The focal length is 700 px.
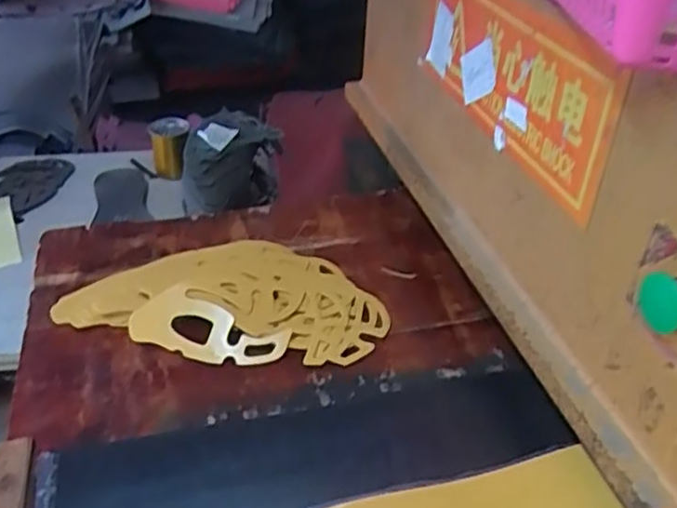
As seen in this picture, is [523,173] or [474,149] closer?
[523,173]

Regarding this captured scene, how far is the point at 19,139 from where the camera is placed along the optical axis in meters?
1.886

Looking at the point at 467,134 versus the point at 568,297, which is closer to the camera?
the point at 568,297

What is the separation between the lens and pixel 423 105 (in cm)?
84.0

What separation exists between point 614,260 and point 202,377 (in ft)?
1.296

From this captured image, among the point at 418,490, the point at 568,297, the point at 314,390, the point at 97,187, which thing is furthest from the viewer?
the point at 97,187

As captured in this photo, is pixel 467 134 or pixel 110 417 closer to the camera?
pixel 110 417

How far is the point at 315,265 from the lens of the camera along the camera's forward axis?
0.823 meters

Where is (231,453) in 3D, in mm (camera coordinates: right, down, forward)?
(-95, 176, 614)

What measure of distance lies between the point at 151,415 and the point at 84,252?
29.9cm

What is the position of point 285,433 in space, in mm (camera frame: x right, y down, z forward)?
(-49, 164, 640)

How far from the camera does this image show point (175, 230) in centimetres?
91.2

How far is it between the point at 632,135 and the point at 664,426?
0.666ft

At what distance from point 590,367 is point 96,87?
93.92 inches

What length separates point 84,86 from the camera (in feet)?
8.202

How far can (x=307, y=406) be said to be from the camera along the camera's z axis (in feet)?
2.183

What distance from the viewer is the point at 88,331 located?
738 millimetres

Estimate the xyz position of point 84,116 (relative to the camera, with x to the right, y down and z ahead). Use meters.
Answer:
(-0.921, -0.497, 2.496)

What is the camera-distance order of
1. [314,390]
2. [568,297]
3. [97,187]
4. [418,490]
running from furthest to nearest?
[97,187], [314,390], [568,297], [418,490]

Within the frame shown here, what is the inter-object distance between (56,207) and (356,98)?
0.594 meters

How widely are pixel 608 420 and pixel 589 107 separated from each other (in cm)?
23.7

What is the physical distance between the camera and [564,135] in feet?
1.806

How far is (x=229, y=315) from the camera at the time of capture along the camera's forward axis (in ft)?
2.356
